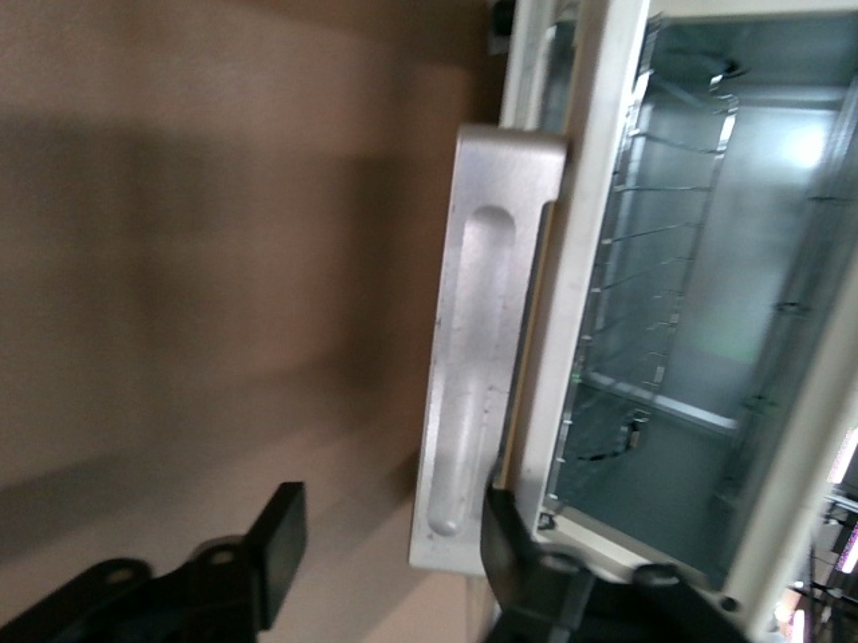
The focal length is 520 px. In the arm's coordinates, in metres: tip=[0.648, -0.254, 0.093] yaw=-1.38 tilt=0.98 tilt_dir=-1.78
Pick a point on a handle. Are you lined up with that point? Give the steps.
Handle: at (480, 355)
Spot straight below the gripper: (218, 398)
Offset right in the picture ≈ 0.033 m
Offset up in the picture ≈ 0.036 m
Picture right, in the arm's axes = (cos(yaw), sin(yaw)) = (cos(-1.38), sin(-1.38)) = (0.190, -0.982)
Picture up, in the arm's axes = (-sin(yaw), cos(yaw)) = (0.982, 0.190)
Move = offset right × picture right + offset up × picture up = 0.033 × (0.190, -0.982) + 0.036 × (0.982, 0.190) = (0.042, -0.026) m
Target = tip + move = (0.648, -0.254) + (0.042, -0.026) = (0.690, -0.280) m
Length of the move = √(0.042² + (-0.026)²) = 0.049 m
Lined up (within 0.02 m)? 0.049 ≥ 0.02, so no
